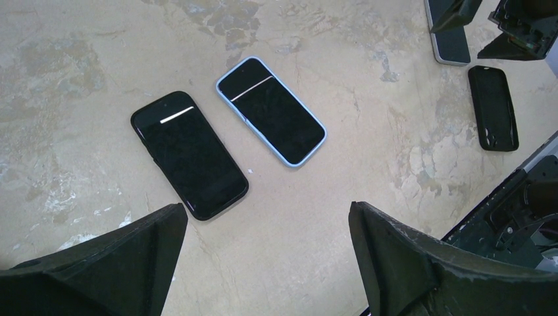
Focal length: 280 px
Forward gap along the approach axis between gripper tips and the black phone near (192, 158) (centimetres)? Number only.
14.4
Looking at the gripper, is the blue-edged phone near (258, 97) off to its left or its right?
left
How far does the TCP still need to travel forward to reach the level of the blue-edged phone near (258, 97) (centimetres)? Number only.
22.8
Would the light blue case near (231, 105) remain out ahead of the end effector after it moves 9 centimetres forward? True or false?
True
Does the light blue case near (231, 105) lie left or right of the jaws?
left
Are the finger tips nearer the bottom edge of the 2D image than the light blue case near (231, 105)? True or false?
True
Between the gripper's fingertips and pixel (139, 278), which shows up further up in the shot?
The gripper's fingertips
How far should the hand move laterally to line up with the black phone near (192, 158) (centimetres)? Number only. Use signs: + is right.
-9.9
